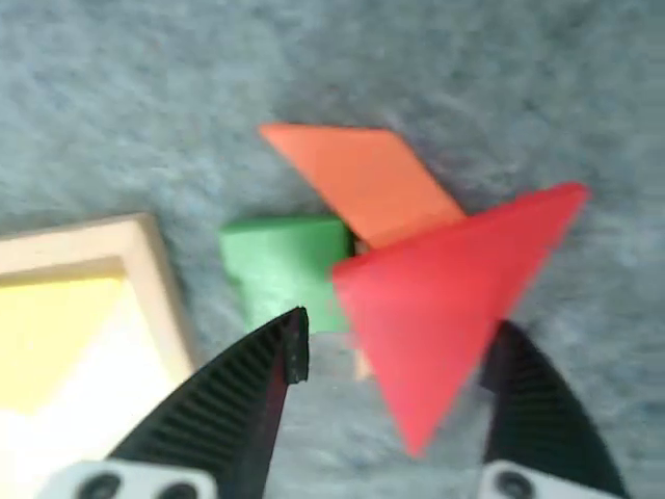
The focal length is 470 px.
**What's the depth to the orange parallelogram at (358, 177), in centimetres?**
12.4

**what is distance of the spot at (142, 457) to the camera
(Unit: centimetres)**
7.8

**distance from camera to the spot at (41, 321), in centimetres?**
14.9

**Does the green square at (275, 266) fall at a range of less than 7.6 cm from the camera? True or false?**
false

**The spot at (118, 162) is how far from the camera, in centimetres?**
13.6

**What's the depth to the spot at (582, 43), in centimetres?**
11.5

